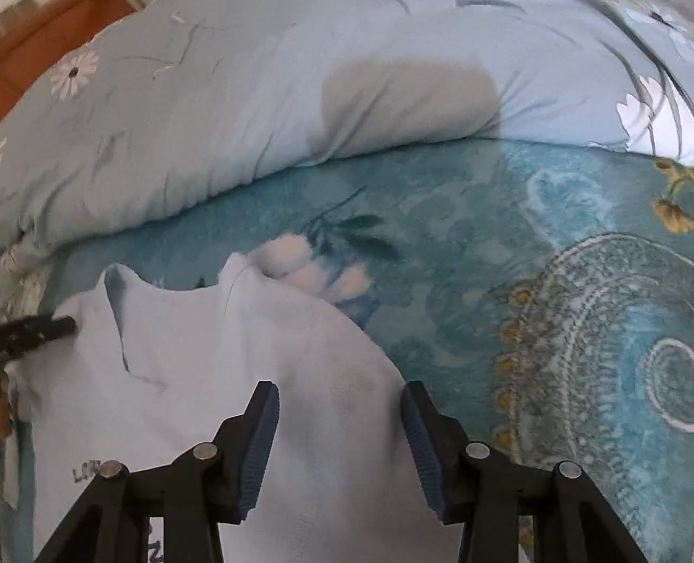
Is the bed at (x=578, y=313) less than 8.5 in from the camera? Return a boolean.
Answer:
True
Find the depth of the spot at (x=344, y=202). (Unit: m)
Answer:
Roughly 0.179 m.
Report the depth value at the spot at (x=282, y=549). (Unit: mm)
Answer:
Roughly 100 mm.
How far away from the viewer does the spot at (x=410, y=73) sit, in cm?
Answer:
Roughly 16.2 cm.
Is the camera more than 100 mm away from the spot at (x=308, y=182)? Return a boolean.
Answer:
True
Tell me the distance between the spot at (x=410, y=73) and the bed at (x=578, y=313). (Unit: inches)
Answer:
Roughly 6.2 in.
